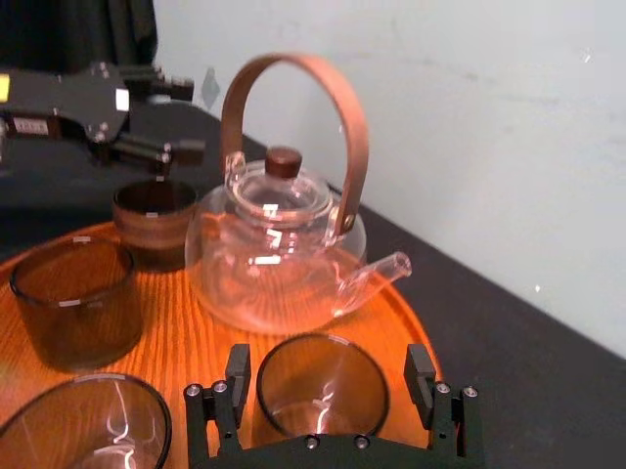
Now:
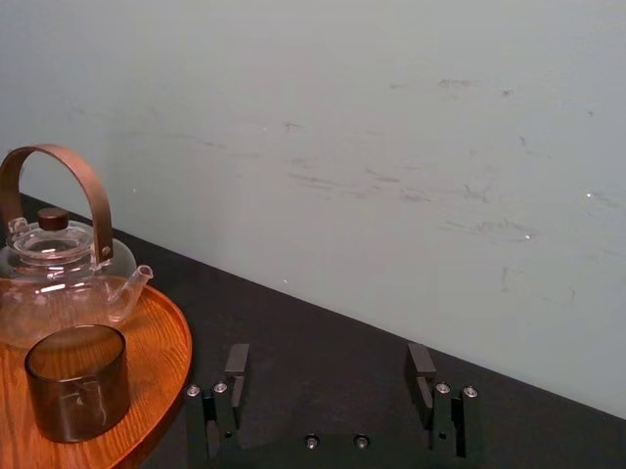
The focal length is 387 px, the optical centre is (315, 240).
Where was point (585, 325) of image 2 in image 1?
out of view
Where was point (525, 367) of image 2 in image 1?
out of view
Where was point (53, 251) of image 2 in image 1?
[275, 208]
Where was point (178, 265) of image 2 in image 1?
[385, 232]
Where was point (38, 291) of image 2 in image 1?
[253, 260]
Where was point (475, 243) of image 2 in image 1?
out of view
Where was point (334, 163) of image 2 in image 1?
out of view
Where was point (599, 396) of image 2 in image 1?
out of view
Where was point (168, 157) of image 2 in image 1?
[400, 91]
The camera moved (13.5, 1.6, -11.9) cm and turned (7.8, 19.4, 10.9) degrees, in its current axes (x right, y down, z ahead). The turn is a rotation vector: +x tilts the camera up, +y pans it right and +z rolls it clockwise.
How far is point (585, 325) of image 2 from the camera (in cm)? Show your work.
In image 1: out of view, so can't triangulate
Depth by eye ≈ 37.8 cm
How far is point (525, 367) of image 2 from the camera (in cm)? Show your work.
In image 1: out of view, so can't triangulate
Depth by eye ≈ 41.6 cm
